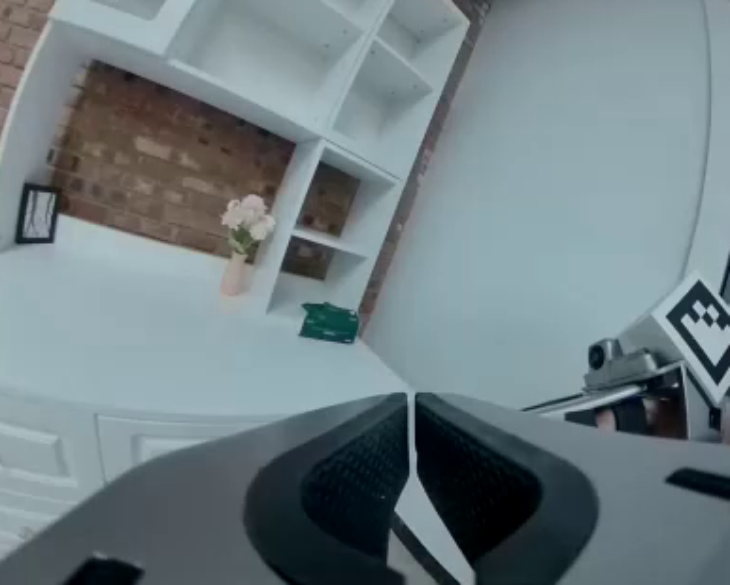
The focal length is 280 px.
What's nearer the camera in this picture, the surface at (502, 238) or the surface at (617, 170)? the surface at (617, 170)
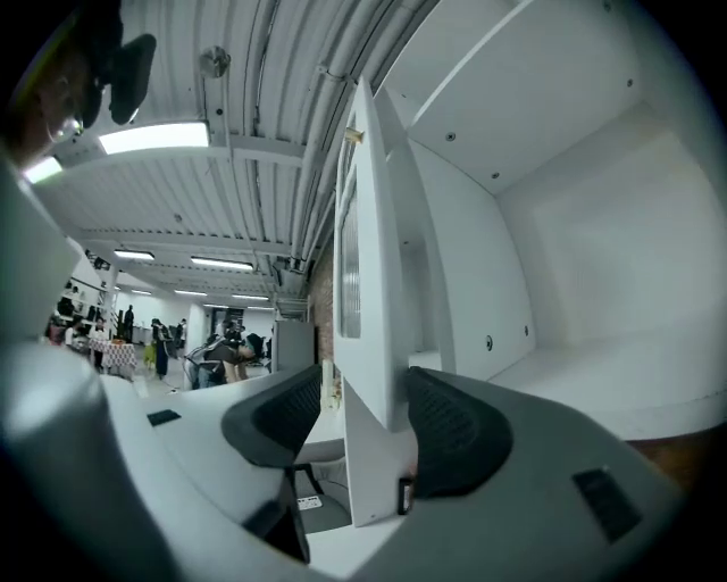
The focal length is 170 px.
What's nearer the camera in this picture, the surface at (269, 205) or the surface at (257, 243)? the surface at (269, 205)
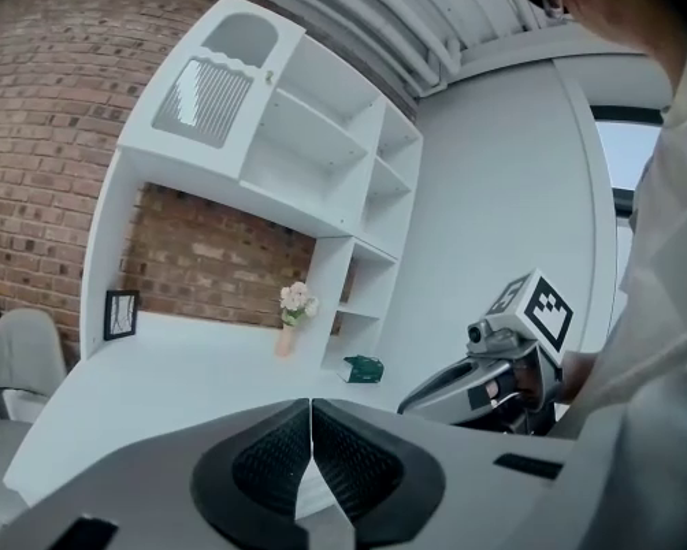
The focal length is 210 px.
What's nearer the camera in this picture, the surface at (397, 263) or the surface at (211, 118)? the surface at (211, 118)
